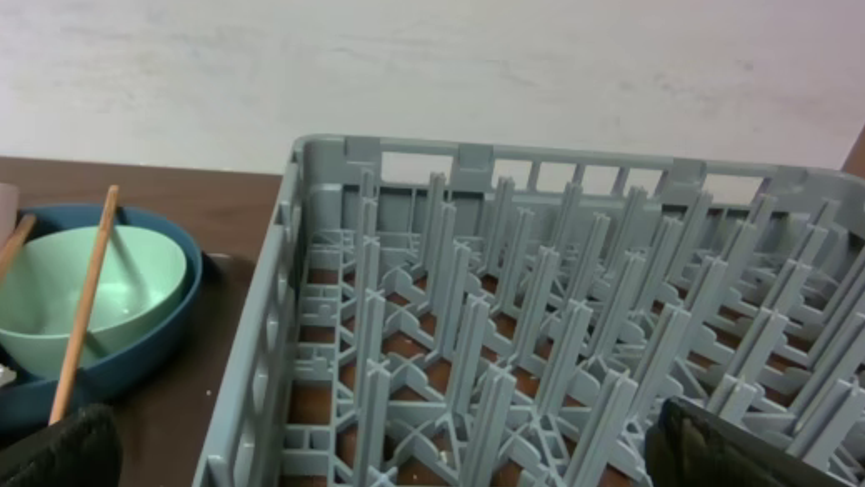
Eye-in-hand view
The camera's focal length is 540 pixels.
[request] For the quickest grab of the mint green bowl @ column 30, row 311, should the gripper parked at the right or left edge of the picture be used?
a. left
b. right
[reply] a.
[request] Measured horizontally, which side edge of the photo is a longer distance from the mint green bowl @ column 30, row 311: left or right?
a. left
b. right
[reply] b.
